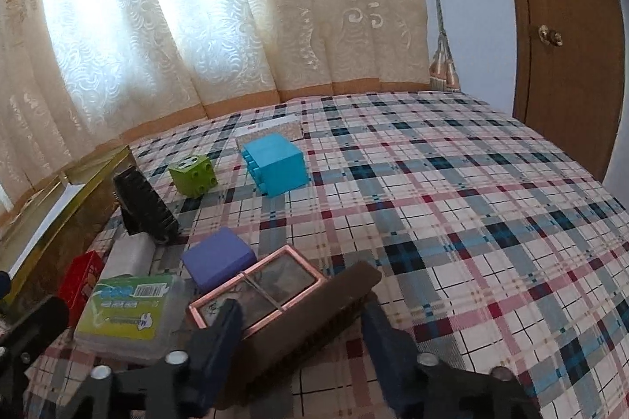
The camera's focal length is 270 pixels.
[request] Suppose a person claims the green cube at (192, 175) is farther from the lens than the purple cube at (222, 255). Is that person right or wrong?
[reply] Right
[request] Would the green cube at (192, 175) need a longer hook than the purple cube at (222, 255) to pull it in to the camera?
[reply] Yes
